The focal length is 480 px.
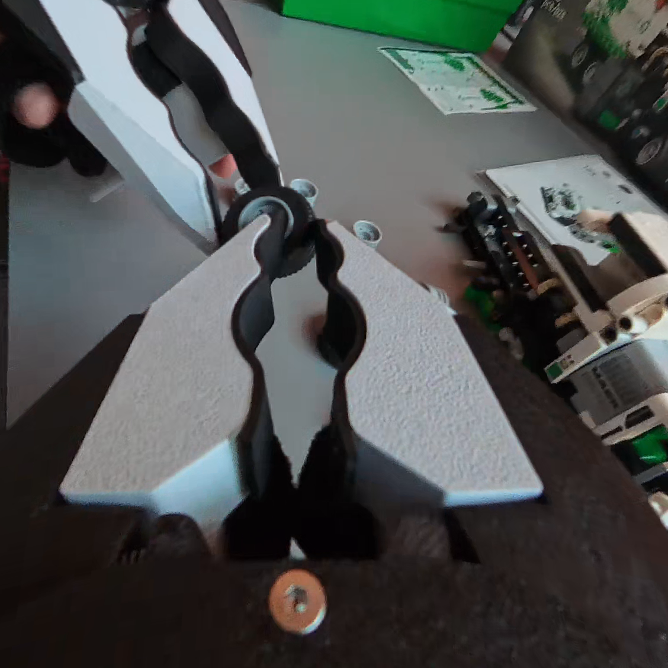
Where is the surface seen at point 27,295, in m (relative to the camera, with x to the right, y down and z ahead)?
(-0.130, -0.017, 0.193)

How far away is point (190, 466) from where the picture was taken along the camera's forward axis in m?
0.069

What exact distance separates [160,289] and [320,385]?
0.087 m

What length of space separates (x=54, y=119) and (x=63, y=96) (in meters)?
0.022

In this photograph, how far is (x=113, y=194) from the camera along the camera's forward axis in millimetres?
239

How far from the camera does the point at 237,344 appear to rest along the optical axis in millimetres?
88

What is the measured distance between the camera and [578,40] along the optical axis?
47.0 cm

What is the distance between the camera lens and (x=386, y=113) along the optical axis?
0.387 metres

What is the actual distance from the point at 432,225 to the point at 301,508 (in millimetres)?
212

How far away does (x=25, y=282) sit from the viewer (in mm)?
195

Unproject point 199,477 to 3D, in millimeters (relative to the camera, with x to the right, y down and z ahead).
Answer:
(-19, 19, 68)

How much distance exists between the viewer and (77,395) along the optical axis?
0.077m

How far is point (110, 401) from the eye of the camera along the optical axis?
0.077 metres

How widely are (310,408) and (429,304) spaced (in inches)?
4.89

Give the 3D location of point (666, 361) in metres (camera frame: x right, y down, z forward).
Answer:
(0.136, 0.009, 0.209)

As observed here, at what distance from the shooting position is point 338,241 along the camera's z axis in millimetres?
118
